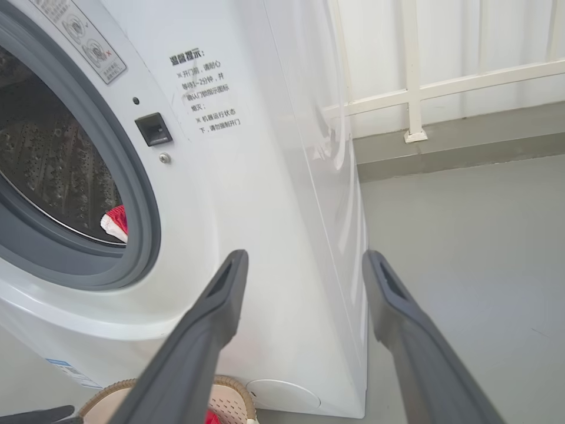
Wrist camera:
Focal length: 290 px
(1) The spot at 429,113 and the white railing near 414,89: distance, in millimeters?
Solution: 152 mm
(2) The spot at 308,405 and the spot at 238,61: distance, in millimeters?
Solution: 418 mm
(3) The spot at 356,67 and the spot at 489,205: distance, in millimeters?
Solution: 564 mm
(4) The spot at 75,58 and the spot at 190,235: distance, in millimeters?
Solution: 158 mm
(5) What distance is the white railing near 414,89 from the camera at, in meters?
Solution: 0.882 m
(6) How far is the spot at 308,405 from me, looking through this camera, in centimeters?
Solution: 38.8 cm
